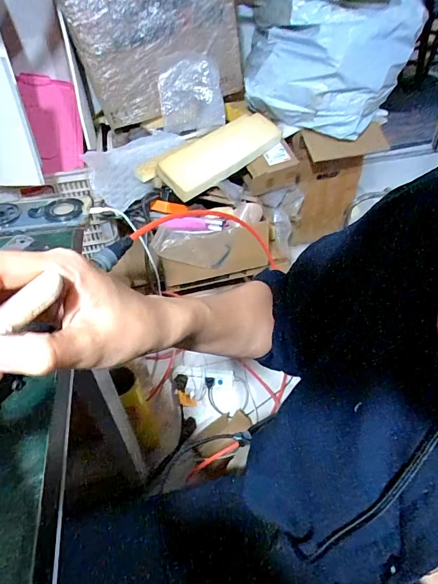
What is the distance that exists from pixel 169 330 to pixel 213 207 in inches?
40.02

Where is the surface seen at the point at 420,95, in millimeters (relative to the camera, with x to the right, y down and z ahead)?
(1210, -1184, 2245)

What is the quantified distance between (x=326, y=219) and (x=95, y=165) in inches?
39.77

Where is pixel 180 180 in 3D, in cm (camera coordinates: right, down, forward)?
(-11.3, -33.0, 110.1)

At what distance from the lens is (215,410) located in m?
1.127

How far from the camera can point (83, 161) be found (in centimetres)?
119.2

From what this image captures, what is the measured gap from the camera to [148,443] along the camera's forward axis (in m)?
1.049

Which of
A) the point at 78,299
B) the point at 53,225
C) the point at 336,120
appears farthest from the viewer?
the point at 336,120

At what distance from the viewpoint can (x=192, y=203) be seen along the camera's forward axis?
1.187 meters

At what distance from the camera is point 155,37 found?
126.4cm

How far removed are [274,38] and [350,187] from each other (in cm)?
63.3

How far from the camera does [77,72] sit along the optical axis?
3.970 feet

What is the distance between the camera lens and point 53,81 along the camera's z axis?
1.343 m

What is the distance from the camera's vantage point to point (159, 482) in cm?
101.8

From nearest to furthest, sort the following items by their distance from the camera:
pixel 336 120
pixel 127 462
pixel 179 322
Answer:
pixel 179 322, pixel 127 462, pixel 336 120

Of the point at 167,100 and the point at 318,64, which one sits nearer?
the point at 318,64

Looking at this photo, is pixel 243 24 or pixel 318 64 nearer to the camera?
pixel 318 64

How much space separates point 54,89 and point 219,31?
0.624 metres

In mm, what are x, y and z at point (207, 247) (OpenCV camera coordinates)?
(-37, -141, 1196)

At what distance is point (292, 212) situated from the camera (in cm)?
145.5

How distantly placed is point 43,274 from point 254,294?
0.228m

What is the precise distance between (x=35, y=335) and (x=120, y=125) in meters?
1.377

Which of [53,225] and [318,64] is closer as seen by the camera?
[53,225]
